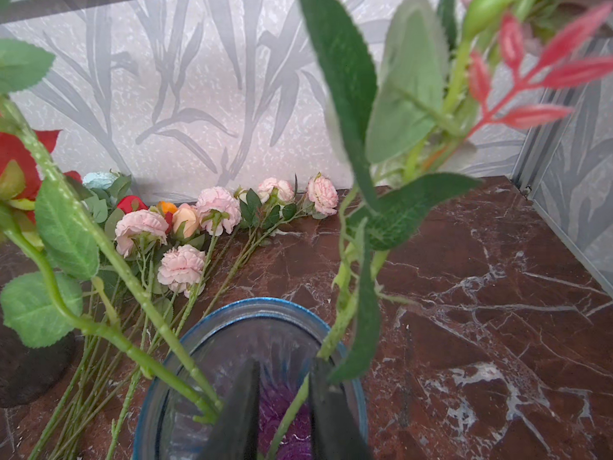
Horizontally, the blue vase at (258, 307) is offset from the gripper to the left.
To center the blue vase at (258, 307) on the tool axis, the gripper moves 0.011 metres to the left and 0.034 metres down.
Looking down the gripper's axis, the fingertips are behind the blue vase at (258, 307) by 0.060 metres.
